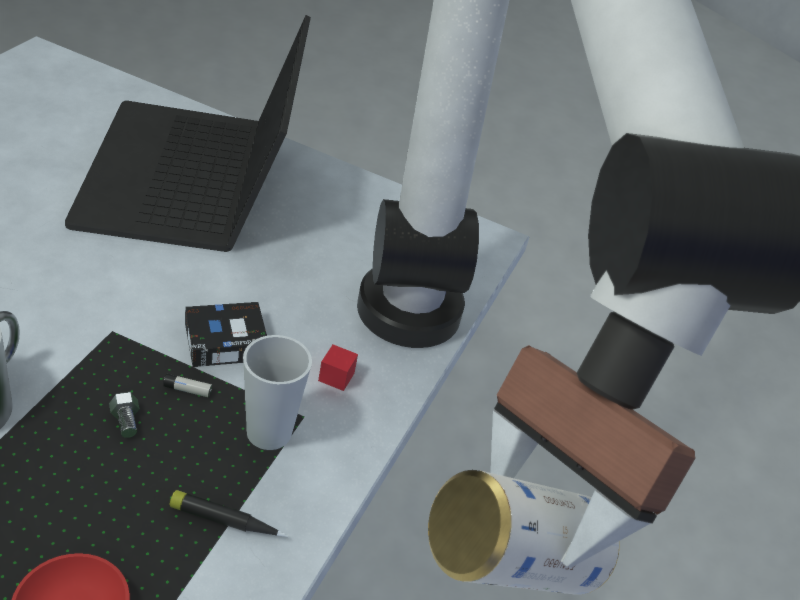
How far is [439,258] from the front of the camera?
105.7 centimetres

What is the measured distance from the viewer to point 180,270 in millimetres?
1161

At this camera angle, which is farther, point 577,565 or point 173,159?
point 173,159

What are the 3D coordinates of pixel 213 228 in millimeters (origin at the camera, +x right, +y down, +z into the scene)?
(-240, -92, 1211)

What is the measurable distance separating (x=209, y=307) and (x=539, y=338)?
143.2cm

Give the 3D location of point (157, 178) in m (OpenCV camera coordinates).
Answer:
(-0.328, -0.164, 1.271)

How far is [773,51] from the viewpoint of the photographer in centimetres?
401.5

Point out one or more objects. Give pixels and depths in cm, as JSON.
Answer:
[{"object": "marker", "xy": [220, 514], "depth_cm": 89.1}, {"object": "cup", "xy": [270, 397], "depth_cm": 91.2}]

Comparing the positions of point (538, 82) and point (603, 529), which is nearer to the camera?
point (603, 529)

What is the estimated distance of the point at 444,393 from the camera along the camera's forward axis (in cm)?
218.9

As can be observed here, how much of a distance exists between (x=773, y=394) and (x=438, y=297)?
1.566 meters

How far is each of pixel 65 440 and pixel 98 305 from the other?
0.660 feet

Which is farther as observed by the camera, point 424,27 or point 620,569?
point 424,27

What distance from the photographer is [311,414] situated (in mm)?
1023

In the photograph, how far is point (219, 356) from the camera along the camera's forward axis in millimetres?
1044

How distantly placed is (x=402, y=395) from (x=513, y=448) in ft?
1.489

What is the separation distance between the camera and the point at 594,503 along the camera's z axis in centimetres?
56.1

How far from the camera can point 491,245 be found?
1.306m
